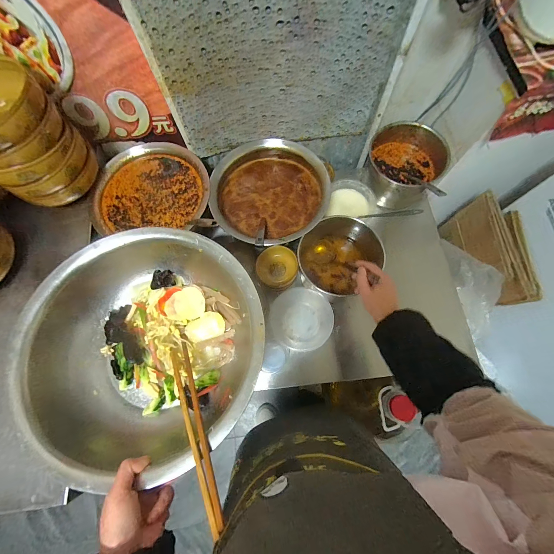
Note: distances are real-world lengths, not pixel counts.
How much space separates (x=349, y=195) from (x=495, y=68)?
359mm

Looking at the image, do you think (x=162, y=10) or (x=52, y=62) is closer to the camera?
(x=162, y=10)

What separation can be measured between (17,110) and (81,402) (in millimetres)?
515

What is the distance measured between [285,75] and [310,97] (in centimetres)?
7.7

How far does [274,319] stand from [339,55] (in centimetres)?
58.1

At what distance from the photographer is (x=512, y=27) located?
1.561 feet

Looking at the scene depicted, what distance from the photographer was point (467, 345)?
2.234 feet

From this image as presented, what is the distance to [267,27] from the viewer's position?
46.5cm

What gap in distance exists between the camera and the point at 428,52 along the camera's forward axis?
0.585m

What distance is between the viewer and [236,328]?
45.6 cm

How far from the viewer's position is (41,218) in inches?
25.38

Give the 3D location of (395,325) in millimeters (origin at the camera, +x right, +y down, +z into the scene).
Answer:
(198, 81, 446)

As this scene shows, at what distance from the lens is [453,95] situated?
2.049ft

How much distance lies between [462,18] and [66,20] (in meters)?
0.740

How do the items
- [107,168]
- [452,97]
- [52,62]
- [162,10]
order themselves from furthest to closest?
[107,168]
[452,97]
[52,62]
[162,10]

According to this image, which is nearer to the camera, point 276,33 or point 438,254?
point 276,33

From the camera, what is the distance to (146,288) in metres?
0.486

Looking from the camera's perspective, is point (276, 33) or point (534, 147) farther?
point (534, 147)

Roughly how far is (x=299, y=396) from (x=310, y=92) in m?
1.158

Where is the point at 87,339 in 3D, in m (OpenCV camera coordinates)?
(-0.315, 0.103, 0.442)

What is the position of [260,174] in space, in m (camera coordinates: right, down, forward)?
(-0.044, -0.280, 0.727)

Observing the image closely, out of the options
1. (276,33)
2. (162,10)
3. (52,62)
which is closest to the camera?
(162,10)

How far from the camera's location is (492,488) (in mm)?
248
